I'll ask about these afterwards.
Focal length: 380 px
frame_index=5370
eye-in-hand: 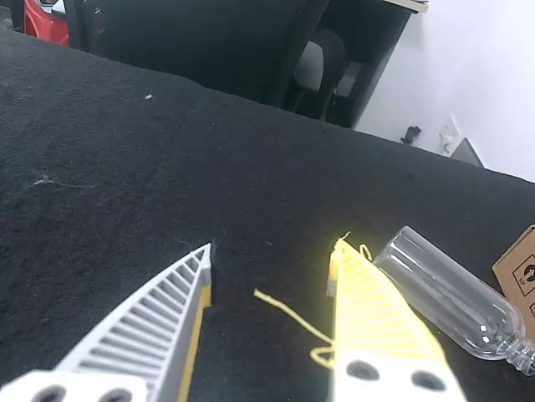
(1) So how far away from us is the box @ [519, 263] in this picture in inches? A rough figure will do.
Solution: 12 inches.
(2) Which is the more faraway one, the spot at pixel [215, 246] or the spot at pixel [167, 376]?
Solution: The spot at pixel [215, 246].
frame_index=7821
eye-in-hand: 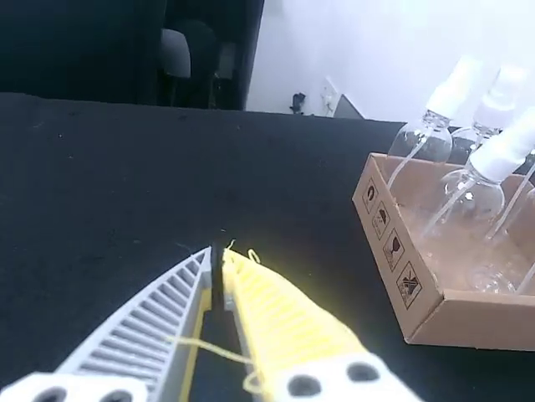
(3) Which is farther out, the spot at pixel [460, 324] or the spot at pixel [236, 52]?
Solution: The spot at pixel [236, 52].
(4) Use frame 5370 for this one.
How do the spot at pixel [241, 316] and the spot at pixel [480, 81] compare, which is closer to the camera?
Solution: The spot at pixel [241, 316].
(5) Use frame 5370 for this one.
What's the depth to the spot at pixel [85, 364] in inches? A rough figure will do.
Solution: 3 inches.
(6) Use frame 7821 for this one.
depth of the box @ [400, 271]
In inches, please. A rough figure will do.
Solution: 11 inches.
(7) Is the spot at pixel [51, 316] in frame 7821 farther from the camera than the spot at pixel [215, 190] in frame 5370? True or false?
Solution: False.
